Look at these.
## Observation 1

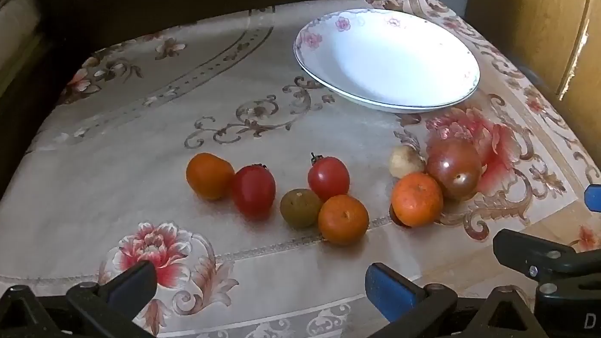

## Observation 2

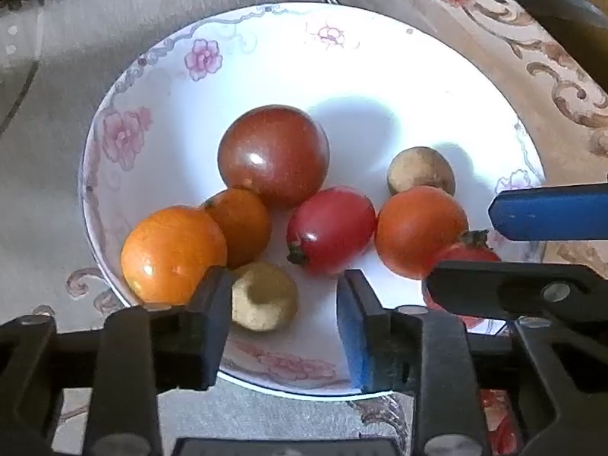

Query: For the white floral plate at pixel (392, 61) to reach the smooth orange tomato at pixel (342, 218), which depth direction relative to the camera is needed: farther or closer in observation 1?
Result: closer
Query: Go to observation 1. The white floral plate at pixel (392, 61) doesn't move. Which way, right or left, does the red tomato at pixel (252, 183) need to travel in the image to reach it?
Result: right
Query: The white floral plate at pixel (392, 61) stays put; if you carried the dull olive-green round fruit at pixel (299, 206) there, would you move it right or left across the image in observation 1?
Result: right
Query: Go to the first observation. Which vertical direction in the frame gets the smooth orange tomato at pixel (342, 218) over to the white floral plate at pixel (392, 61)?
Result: up
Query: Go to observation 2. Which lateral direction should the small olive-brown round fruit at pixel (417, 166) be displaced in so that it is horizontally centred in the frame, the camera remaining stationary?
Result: left
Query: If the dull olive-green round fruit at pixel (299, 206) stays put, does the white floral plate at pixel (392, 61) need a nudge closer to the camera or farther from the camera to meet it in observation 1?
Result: closer
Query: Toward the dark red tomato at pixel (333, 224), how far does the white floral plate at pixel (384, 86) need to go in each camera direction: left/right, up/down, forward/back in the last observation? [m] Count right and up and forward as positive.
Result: (-0.030, -0.056, -0.068)
